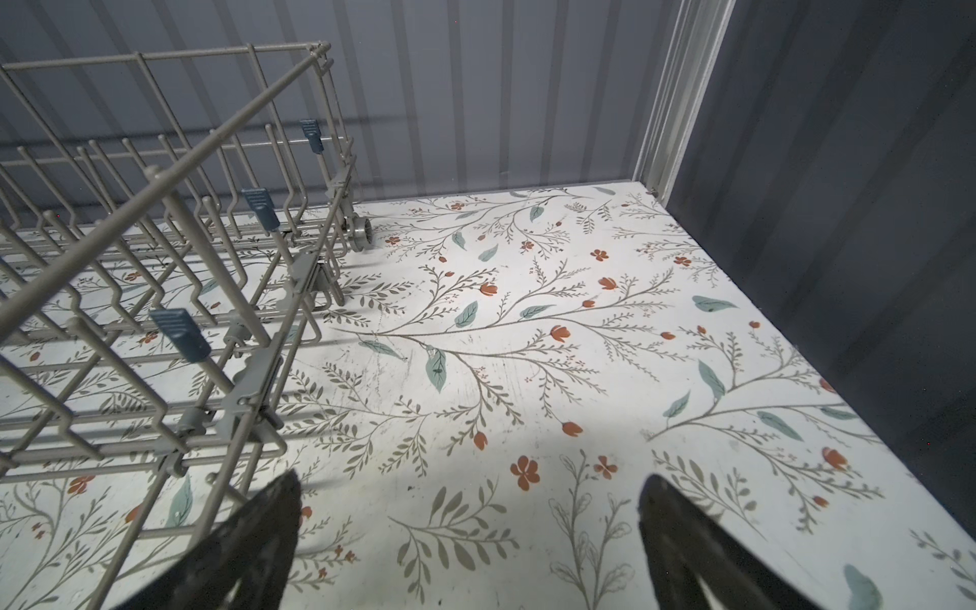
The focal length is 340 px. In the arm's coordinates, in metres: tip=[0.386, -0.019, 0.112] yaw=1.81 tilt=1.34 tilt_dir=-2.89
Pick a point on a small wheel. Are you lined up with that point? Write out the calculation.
Small wheel: pixel (361, 235)
Where the gripper would land, going straight down: (479, 592)
Gap right in the image ≈ -0.112 m
Gap up in the image ≈ 0.247 m
Image right, in the arm's axes = (cos(yaw), sin(yaw)) = (cos(1.81), sin(1.81)) = (-0.237, 0.972)
Image up, in the arm's axes = (-sin(yaw), cos(yaw)) = (-0.972, -0.237)
Move = gap right · image right + gap up · image up = -0.112 · (-0.237, 0.972) + 0.247 · (-0.972, -0.237) = (-0.214, -0.167) m
Goal = tip + move = (0.386, -0.019) + (-0.214, -0.167) = (0.172, -0.186) m
Distance to move = √((-0.214)² + (-0.167)²) = 0.271 m
Lined up (within 0.02 m)? 0.271 ≥ 0.02, so no
